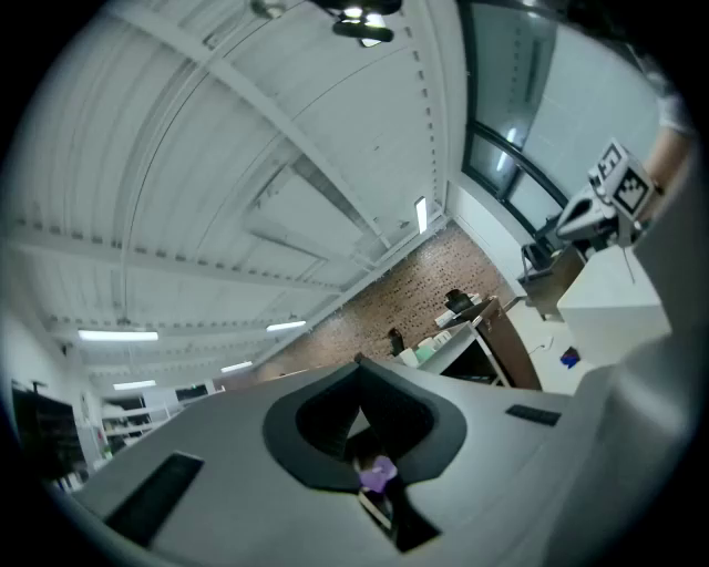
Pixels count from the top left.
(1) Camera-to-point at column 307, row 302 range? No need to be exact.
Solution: 14 ft
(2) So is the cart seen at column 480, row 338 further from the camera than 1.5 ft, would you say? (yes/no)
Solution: yes
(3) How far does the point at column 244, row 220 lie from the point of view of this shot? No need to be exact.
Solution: 5 ft
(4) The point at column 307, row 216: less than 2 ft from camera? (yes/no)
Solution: no
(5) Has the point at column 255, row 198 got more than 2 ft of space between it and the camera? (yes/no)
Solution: yes
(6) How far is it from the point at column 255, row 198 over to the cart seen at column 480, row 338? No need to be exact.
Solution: 7 ft
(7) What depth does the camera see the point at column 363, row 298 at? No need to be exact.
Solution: 14 ft
